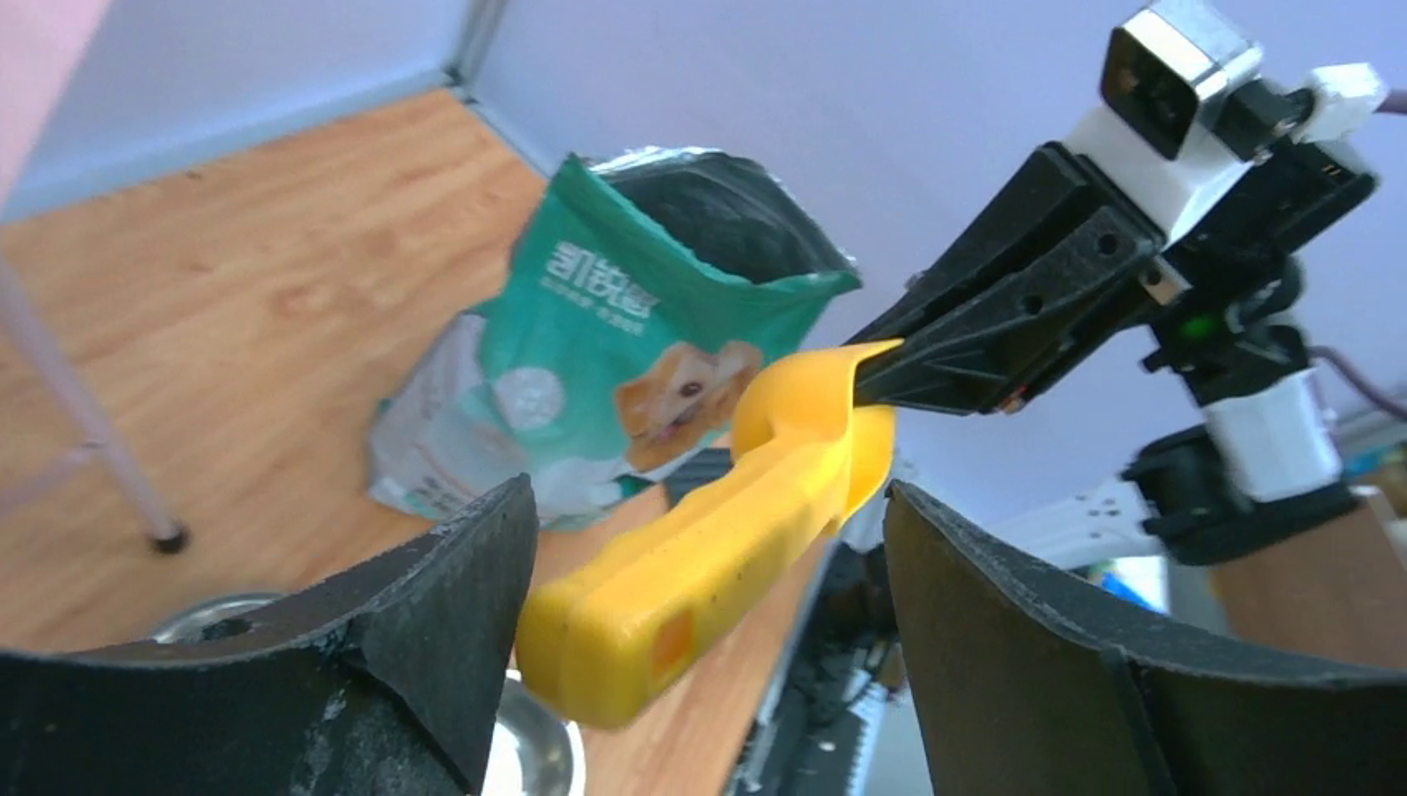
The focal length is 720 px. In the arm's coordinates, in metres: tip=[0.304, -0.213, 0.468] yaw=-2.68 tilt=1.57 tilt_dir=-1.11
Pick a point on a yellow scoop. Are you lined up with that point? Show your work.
Yellow scoop: pixel (623, 622)
Going straight down, the gripper lands at: (700, 496)
Gap right in the picture ≈ -0.020 m
Gap up in the picture ≈ -0.037 m
Picture right, in the arm's axes = (cos(yaw), sin(yaw)) = (cos(-2.68), sin(-2.68)) = (-0.895, -0.445)
Picture up, in the arm's axes = (-sin(yaw), cos(yaw)) = (0.445, -0.895)
Move = gap right × picture right + gap up × picture up = -0.020 × (-0.895, -0.445) + (-0.037) × (0.445, -0.895) = (0.001, 0.042) m
New position = tip + move = (0.304, -0.213) + (0.001, 0.042) = (0.305, -0.171) m
Distance to move = √(0.001² + 0.042²) = 0.042 m
Lined up (within 0.02 m)? 0.042 ≥ 0.02, so no
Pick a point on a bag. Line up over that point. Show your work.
Bag: pixel (578, 382)
Going straight down, the gripper lands at: (700, 496)
Gap right in the picture ≈ 0.030 m, after correcting for the viewing angle (in raw pixels, the point is left of the landing spot)
Gap up in the picture ≈ 0.194 m
Picture right, in the arm's axes = (cos(yaw), sin(yaw)) = (cos(-2.68), sin(-2.68)) = (-0.895, -0.445)
Picture up, in the arm's axes = (-sin(yaw), cos(yaw)) = (0.445, -0.895)
Move = gap right × picture right + gap up × picture up = 0.030 × (-0.895, -0.445) + 0.194 × (0.445, -0.895) = (0.059, -0.187) m
New position = tip + move = (0.304, -0.213) + (0.059, -0.187) = (0.363, -0.400) m
Distance to move = √(0.059² + (-0.187)²) = 0.196 m
Lined up to begin with (within 0.02 m)? 0.196 ≥ 0.02, so no
